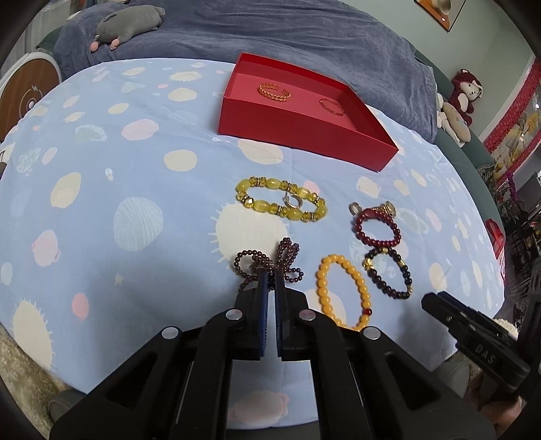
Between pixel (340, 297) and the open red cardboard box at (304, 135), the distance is 0.178 meters.
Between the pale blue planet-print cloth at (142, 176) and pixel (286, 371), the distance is 0.200 meters.
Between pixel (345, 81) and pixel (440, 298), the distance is 0.999 meters.
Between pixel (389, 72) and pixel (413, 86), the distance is 0.186 meters.
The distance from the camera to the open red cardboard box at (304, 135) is 0.227 meters.
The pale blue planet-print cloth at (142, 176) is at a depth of 0.163 meters.
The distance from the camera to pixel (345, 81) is 0.784 meters.
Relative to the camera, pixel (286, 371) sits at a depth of 0.115 meters.
